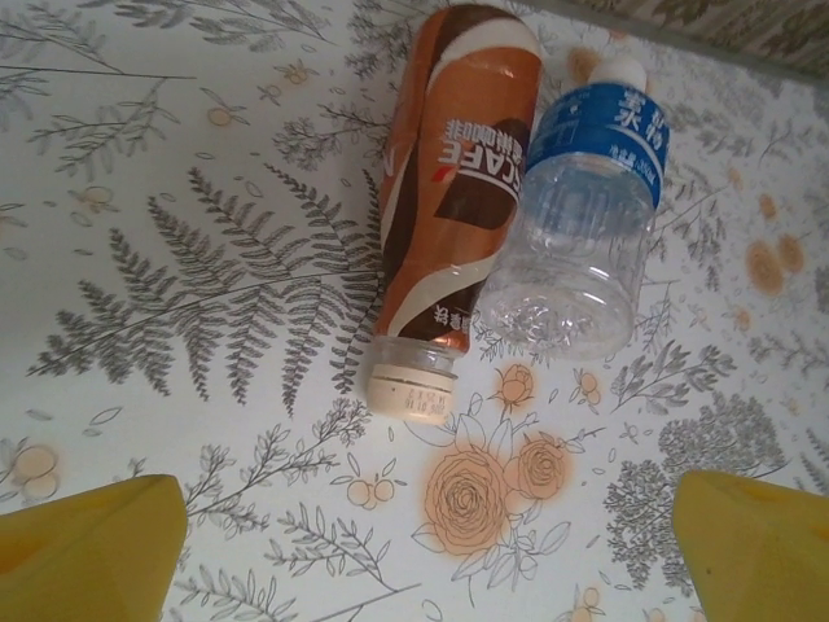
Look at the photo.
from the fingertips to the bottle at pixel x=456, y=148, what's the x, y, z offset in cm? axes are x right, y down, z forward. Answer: (1.2, -9.3, 8.8)
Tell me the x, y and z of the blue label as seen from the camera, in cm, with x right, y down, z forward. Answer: (8.5, -8.2, 21.7)
